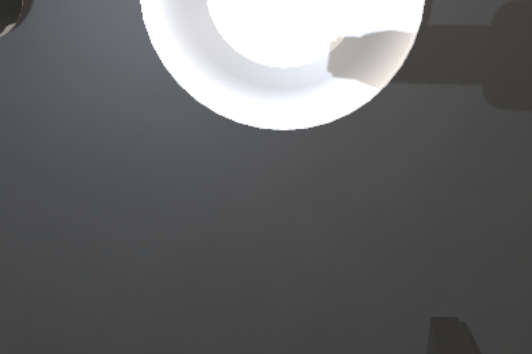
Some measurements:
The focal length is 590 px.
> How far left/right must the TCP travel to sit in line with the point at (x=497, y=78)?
17.0 cm to the right.
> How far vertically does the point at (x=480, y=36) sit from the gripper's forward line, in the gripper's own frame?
1.4 cm up.
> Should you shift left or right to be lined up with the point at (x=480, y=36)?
Right.
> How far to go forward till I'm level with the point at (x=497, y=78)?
30.2 cm.
